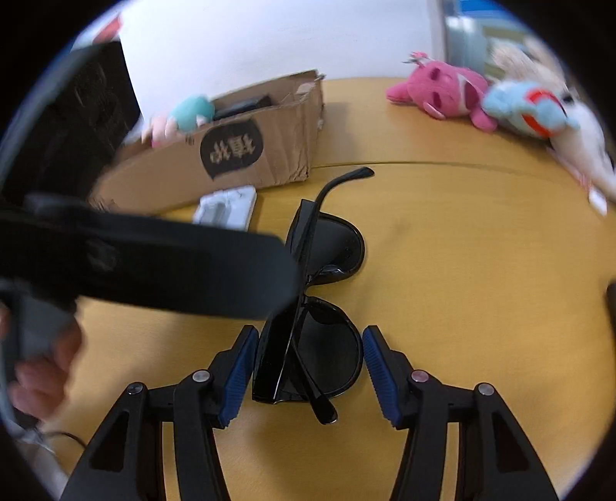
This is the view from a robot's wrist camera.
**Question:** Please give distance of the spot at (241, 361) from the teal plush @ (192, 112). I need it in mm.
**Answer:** They're about 493 mm apart.

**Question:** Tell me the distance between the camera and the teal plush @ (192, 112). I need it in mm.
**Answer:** About 364 mm.

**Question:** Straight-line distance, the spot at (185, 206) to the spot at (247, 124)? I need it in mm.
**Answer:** Roughly 139 mm in a straight line.

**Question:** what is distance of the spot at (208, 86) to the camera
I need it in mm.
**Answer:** The camera is 739 mm from the spot at (208, 86).

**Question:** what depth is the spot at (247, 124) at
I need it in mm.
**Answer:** The spot at (247, 124) sits about 163 mm away.

